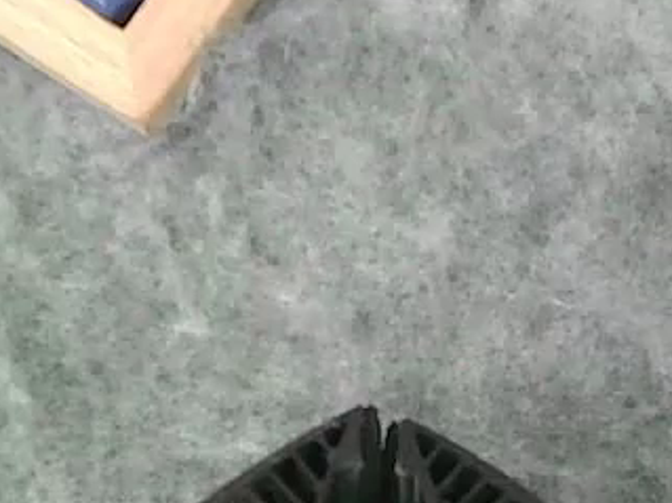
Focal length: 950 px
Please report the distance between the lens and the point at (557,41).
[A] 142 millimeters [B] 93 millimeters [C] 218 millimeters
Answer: [A] 142 millimeters
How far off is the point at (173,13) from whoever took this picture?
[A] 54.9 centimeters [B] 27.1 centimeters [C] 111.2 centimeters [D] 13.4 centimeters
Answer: [D] 13.4 centimeters
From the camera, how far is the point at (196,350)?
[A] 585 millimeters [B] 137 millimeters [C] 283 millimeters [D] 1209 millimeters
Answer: [B] 137 millimeters
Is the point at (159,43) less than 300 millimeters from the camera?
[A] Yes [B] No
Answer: [A] Yes
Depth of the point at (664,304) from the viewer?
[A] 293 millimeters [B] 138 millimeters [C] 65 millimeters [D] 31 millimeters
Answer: [B] 138 millimeters
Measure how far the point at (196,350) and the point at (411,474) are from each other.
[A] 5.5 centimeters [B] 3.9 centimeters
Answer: [B] 3.9 centimeters
